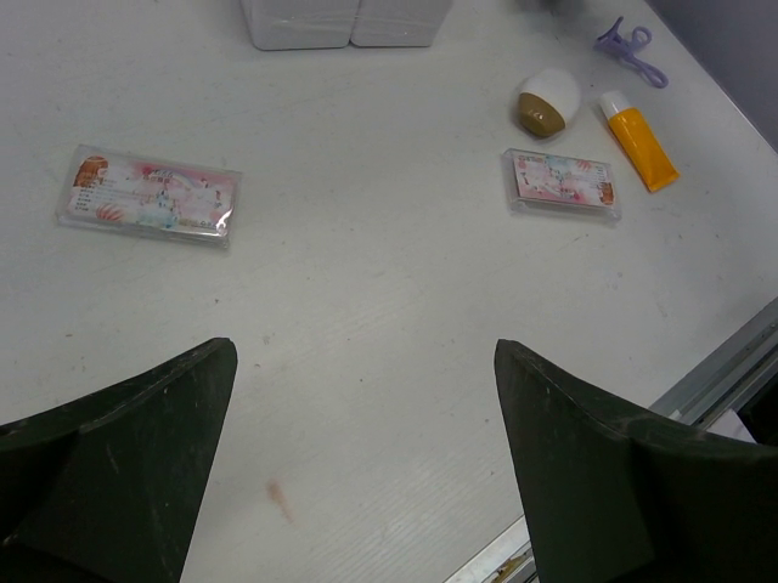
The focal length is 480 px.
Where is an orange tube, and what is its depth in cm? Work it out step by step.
Pixel: (627, 124)
Opposite edges: (608, 93), (665, 185)
Apparent size = √((665 − 608)² + (185 − 93)²) = 108 px
Actual size ≈ 11.6 cm
Depth = focal length × actual size / apparent size = 480 × 11.6 / 108 = 51.6 cm
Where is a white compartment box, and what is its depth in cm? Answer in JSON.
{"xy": [387, 23], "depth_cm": 44.4}
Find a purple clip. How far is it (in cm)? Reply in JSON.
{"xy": [612, 41], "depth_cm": 55.5}
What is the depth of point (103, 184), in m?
0.336
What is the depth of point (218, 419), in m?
0.138
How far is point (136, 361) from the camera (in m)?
0.315
